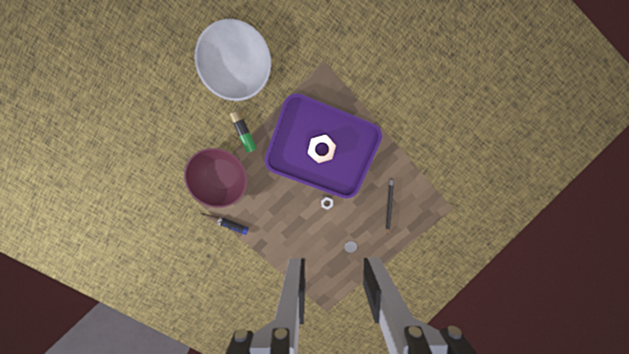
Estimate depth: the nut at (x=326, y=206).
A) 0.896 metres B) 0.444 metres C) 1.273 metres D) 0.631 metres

B

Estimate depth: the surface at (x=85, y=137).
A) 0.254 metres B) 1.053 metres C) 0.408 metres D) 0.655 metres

C

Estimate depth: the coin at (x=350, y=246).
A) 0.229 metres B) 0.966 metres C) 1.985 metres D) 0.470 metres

D

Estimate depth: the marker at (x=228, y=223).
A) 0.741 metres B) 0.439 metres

B

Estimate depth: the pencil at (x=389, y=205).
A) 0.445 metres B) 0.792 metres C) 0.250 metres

A

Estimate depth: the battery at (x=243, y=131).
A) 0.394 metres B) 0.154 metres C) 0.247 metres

A

